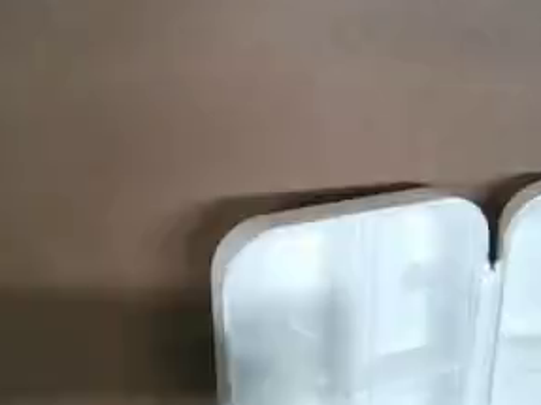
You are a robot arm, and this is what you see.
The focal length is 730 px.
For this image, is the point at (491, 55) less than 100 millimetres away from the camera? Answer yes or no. no
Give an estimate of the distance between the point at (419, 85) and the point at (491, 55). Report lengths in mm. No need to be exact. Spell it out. twenty millimetres
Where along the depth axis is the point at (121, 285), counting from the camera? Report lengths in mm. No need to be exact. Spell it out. one hundred ninety-six millimetres
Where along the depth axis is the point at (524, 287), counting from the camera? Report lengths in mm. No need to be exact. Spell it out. two hundred six millimetres
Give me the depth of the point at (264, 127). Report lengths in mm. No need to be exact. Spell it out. one hundred eighty-eight millimetres
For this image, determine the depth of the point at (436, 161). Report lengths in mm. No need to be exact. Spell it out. one hundred ninety-nine millimetres
